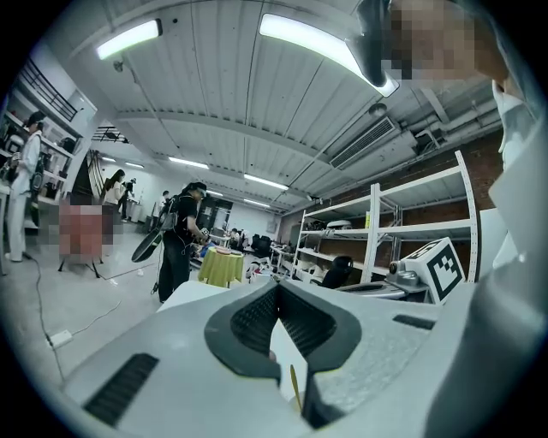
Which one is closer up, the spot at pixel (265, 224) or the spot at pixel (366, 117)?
The spot at pixel (366, 117).
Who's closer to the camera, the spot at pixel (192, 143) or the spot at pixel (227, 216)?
The spot at pixel (192, 143).
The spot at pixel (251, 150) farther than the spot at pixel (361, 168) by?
Approximately 0.82 m.
